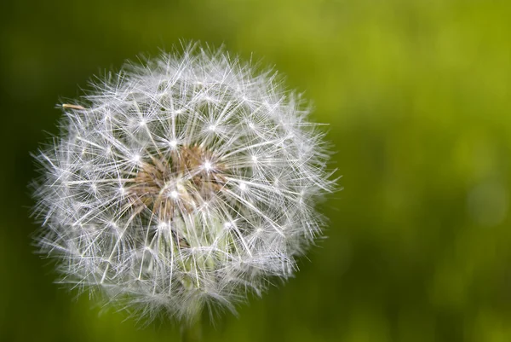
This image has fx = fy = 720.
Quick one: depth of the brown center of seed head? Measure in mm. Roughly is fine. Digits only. 100
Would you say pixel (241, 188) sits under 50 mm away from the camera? Nope.
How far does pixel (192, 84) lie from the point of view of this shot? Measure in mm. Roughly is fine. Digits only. 109
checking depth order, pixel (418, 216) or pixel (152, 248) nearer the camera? pixel (152, 248)
